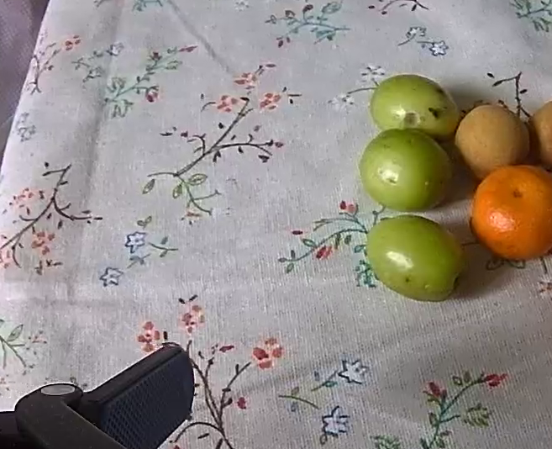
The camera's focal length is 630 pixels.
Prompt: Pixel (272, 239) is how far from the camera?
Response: 23.2 cm

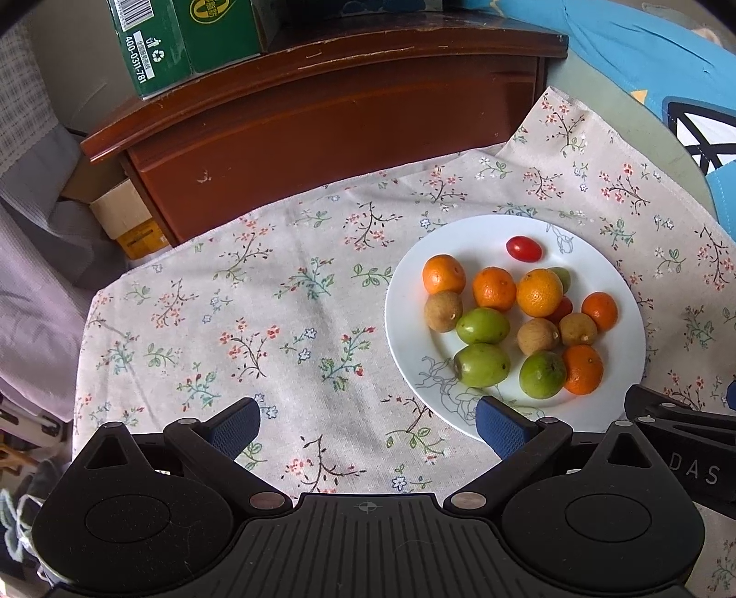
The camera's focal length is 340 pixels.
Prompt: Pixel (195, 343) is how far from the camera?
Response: 26.5 cm

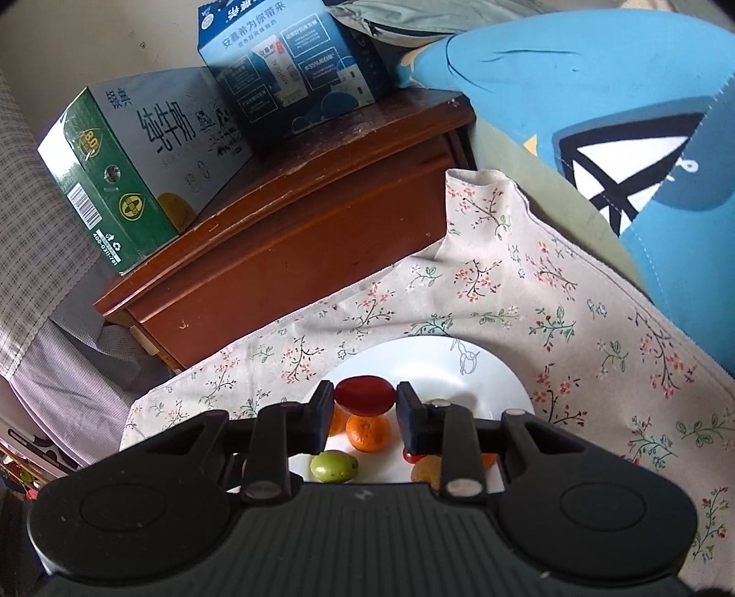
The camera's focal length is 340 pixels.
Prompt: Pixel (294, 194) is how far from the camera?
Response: 30.3 cm

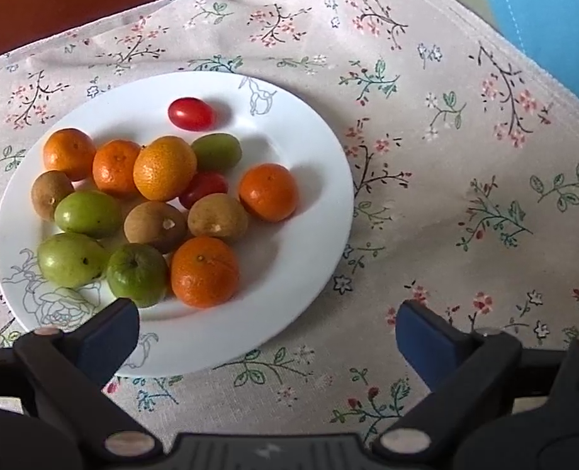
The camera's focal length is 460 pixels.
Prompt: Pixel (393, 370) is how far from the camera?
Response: 20.4 cm

